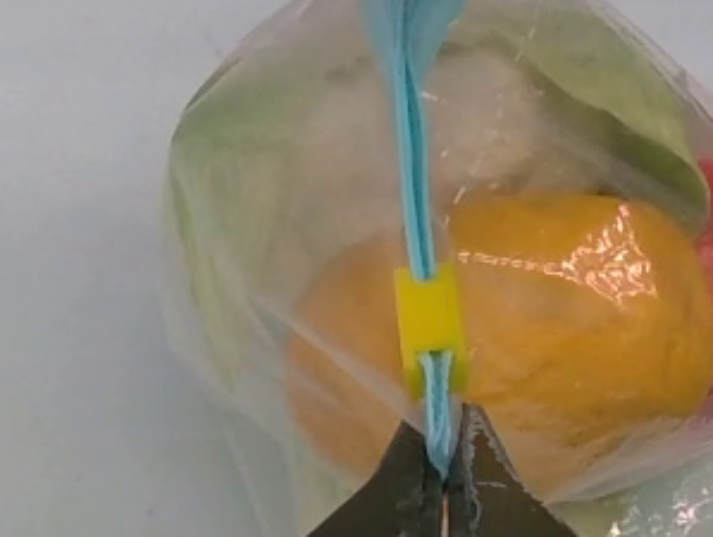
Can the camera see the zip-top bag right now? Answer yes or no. Yes
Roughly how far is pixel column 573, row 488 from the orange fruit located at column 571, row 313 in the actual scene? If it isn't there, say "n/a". Around 0.037 meters
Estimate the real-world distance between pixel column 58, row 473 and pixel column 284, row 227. Around 0.223 meters
